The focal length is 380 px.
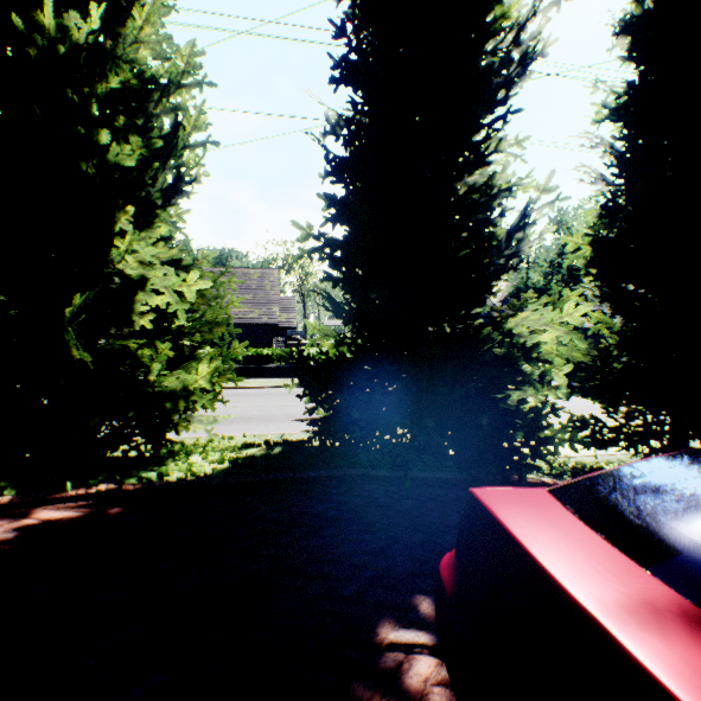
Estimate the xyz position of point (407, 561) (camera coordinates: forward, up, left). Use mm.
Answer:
(3273, -1821, -489)

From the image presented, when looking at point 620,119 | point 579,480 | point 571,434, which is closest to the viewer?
point 579,480

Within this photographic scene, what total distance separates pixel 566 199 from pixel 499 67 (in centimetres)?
228

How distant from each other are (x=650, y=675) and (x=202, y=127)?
690 cm

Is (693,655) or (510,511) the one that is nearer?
(693,655)

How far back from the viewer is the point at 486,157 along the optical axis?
18.7 ft

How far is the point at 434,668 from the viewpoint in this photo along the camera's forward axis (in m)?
2.23

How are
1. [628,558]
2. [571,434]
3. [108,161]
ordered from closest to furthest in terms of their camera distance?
[628,558] → [108,161] → [571,434]

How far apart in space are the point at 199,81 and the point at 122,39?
1002mm

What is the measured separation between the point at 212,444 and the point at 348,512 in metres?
2.67

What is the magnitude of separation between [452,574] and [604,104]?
34.1ft

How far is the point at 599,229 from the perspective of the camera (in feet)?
28.0

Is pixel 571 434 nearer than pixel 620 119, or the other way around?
pixel 571 434

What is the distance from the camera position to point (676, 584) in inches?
49.2

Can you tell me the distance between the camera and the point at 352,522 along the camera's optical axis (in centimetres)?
387

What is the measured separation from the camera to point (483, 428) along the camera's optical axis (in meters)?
5.69

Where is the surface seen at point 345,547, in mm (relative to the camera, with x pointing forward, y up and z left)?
(3403, -1768, 43)

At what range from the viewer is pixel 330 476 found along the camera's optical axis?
492cm

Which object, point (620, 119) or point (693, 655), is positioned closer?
point (693, 655)

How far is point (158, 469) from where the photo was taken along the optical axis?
490cm

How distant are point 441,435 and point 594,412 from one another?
444 inches

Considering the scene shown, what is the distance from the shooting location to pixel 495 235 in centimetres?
642

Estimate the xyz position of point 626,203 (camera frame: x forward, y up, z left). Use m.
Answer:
(7.66, 2.94, -5.54)
